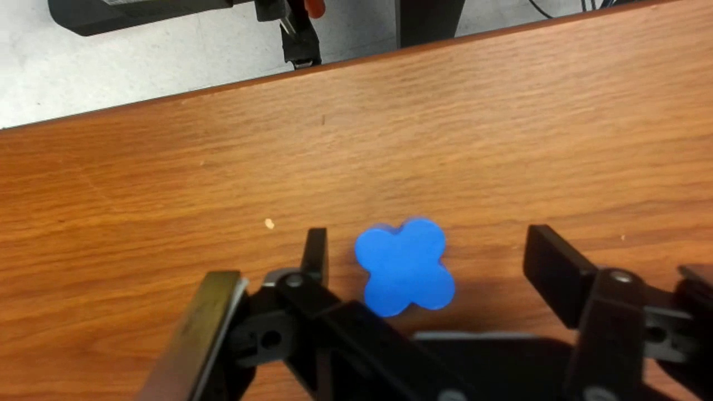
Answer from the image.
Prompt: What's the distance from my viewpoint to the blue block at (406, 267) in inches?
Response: Seen from the camera, the blue block at (406, 267) lies at a depth of 6.6 inches.

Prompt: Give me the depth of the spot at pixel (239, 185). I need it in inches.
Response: The photo places the spot at pixel (239, 185) at a depth of 8.5 inches.

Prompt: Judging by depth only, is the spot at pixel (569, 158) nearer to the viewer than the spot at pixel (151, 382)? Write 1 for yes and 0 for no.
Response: 0

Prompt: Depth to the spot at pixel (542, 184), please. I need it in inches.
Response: The z-distance from the camera to the spot at pixel (542, 184) is 7.9 inches.

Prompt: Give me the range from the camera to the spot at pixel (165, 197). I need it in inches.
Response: Along the camera's viewing axis, the spot at pixel (165, 197) is 8.7 inches out.

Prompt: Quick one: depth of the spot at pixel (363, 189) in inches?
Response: The camera sees the spot at pixel (363, 189) at a depth of 8.2 inches.

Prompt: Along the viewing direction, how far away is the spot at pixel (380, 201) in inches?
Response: Relative to the camera, the spot at pixel (380, 201) sits at a depth of 8.2 inches.

